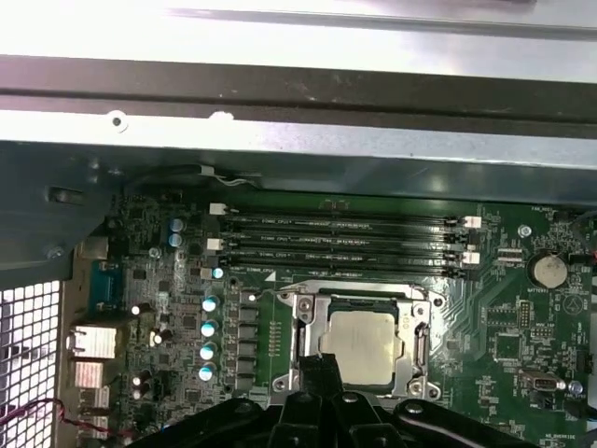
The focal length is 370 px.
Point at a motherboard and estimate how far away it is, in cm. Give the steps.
Pixel: (452, 303)
Opposite edges: (89, 309), (588, 322)
Size in the image = √((588 − 89)² + (322 − 309)²) = 499 px
True size ≈ 30.4 cm
Distance from the camera = focal length × true size / size in the image = 370 × 30.4 / 499 = 22.5 cm
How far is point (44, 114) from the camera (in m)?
0.08
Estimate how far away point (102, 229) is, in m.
0.21
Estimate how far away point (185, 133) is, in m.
0.08
